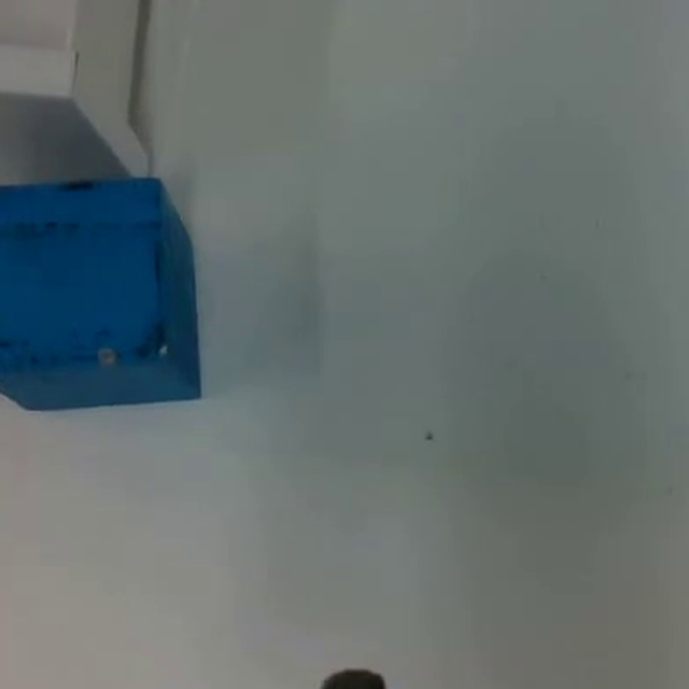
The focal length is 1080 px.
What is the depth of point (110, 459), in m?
0.32
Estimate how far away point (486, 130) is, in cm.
34.4
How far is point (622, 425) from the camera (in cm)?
33.0
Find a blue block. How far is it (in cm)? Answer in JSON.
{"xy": [82, 293], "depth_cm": 27.9}
